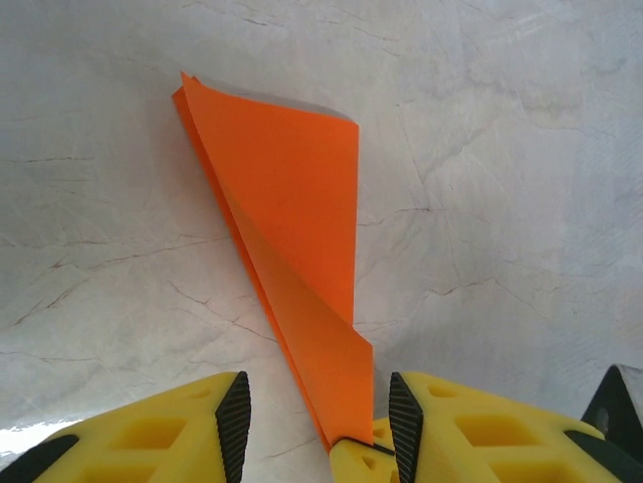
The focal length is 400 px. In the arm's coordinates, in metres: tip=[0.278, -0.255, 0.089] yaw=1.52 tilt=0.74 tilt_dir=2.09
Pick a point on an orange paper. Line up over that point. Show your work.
Orange paper: pixel (279, 165)
Spot straight below the gripper: (203, 324)
Offset right in the picture ≈ 0.032 m
Offset up in the picture ≈ 0.061 m
Picture right, in the arm's axes = (cos(yaw), sin(yaw)) = (cos(1.52), sin(1.52)) = (0.051, 0.999)
Picture up, in the arm's axes = (-sin(yaw), cos(yaw)) = (-0.999, 0.051)
Move = offset right × picture right + offset up × picture up = 0.032 × (0.051, 0.999) + 0.061 × (-0.999, 0.051) = (-0.059, 0.035) m
New position = tip + move = (0.278, -0.255) + (-0.059, 0.035) = (0.219, -0.220) m
Distance to move = √((-0.059)² + 0.035²) = 0.069 m
Lined up before moving (within 0.02 m)? 0.069 ≥ 0.02, so no
